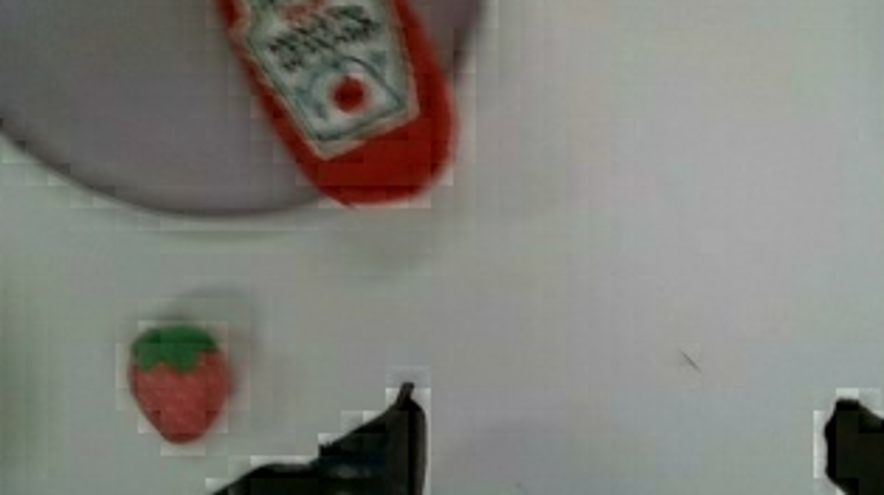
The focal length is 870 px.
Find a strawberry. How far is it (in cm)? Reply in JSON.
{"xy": [178, 381], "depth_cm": 37.2}
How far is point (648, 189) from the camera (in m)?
0.393
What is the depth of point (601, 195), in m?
0.393
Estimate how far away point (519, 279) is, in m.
0.389
